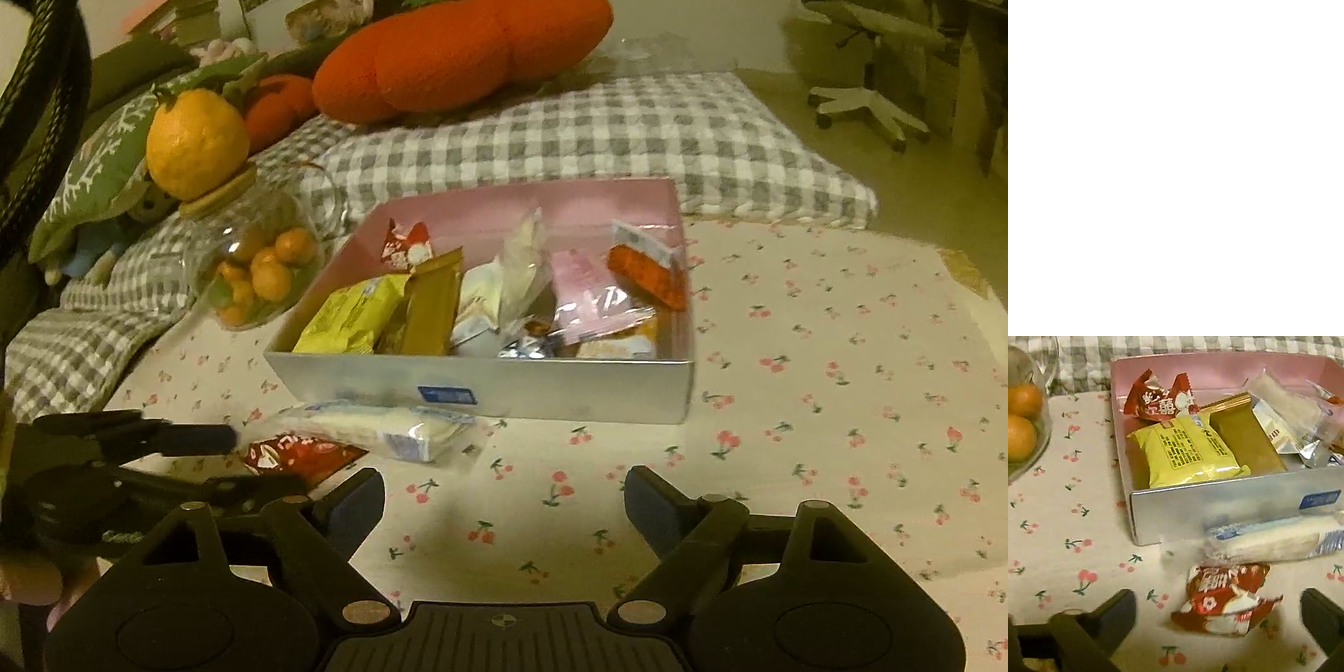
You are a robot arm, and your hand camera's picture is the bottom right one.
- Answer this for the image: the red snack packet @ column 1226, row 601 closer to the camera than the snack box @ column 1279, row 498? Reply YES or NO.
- YES.
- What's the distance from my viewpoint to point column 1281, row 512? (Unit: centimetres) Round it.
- Close to 21cm.
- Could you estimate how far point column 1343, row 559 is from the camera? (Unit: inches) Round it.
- Somewhere near 8in.
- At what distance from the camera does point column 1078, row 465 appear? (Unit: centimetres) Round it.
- Maybe 26cm.
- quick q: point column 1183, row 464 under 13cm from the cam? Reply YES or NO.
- NO.
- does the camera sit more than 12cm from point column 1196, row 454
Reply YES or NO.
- YES.
